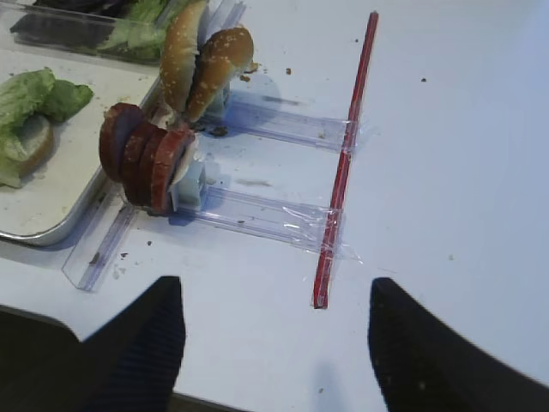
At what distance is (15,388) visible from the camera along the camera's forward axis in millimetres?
67

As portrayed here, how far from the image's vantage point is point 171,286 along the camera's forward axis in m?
0.108

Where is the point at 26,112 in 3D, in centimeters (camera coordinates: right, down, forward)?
(-21.1, -6.8, 35.5)

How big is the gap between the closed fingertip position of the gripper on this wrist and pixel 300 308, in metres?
0.193

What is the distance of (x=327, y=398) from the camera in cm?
27.0

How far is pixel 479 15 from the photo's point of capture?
54.4 cm

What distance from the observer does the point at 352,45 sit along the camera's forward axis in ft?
1.626

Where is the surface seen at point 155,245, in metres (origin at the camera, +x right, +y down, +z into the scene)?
(-0.095, 0.042, 0.330)

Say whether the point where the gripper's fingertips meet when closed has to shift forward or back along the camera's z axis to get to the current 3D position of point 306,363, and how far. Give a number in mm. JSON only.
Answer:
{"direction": "forward", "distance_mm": 162}

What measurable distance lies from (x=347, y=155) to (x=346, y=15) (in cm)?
23.6

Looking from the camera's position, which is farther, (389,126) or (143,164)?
(389,126)

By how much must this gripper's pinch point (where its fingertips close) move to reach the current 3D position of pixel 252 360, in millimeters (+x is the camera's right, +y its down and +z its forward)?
(-16, 79, 163)

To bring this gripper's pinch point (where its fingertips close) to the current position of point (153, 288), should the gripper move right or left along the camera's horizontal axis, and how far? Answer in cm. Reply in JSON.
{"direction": "left", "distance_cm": 3.1}

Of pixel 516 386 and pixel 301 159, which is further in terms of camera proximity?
pixel 301 159

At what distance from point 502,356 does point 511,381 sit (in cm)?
26.2

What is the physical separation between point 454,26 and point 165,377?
0.552 meters

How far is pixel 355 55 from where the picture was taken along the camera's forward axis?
48.6 centimetres

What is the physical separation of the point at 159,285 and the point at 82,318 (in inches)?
8.74

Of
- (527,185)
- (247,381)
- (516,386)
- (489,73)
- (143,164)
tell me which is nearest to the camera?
(516,386)

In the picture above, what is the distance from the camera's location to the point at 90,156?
37.7cm

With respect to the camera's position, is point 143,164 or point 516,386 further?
point 143,164

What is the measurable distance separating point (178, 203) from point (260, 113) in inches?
5.46

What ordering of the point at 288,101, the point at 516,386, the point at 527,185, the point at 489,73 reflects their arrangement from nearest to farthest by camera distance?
1. the point at 516,386
2. the point at 527,185
3. the point at 288,101
4. the point at 489,73

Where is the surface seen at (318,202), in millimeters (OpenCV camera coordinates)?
(36, 9, 360)

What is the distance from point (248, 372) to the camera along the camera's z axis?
0.910ft

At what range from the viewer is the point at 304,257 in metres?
0.329

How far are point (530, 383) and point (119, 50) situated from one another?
1.536 ft
